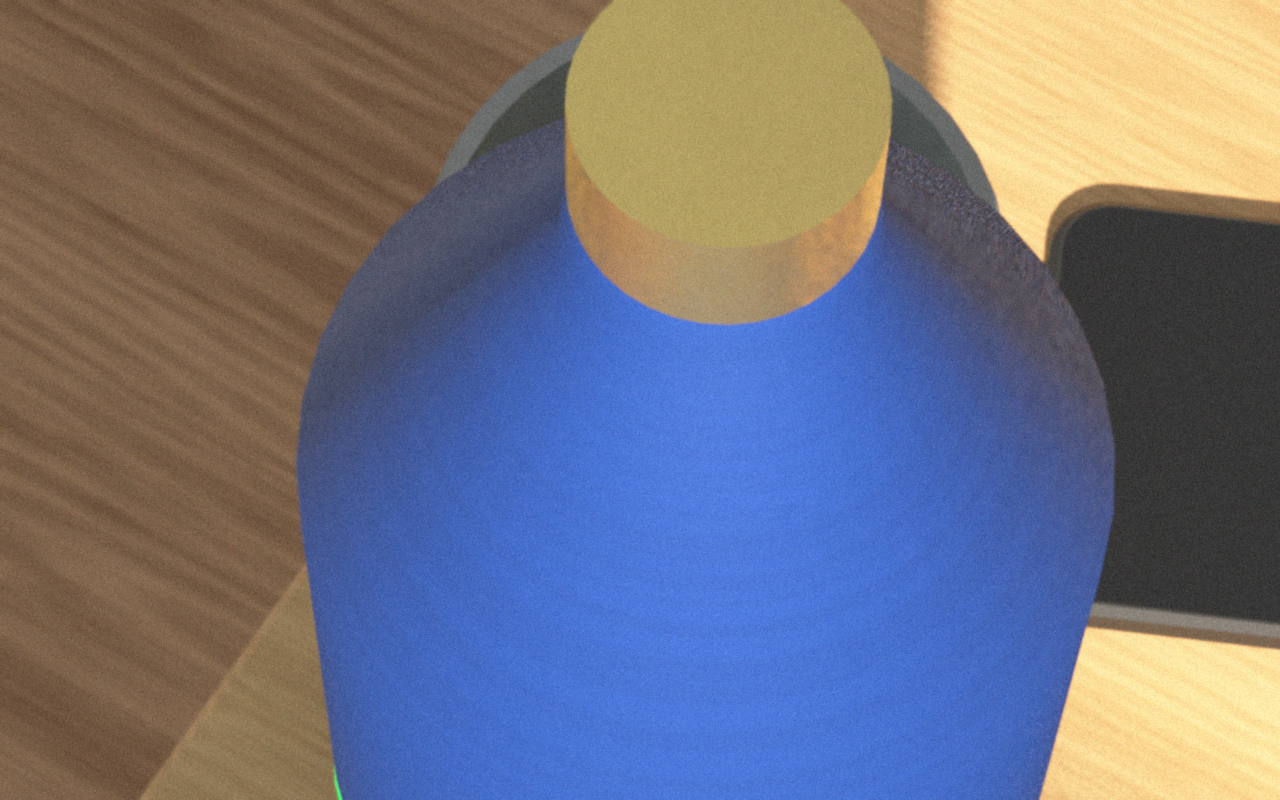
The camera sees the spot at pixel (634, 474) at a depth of 44.0 cm.
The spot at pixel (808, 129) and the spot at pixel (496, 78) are 109.4 cm apart.
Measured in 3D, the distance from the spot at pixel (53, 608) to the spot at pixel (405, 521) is 97.1 cm.
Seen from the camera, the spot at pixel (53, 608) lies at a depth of 142.0 cm.
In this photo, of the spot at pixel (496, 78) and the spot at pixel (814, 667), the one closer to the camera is the spot at pixel (814, 667).
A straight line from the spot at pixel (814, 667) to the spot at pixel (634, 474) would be 3.1 cm long.
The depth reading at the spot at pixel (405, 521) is 46.4 cm.
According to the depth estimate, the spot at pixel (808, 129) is 41.4 cm from the camera.
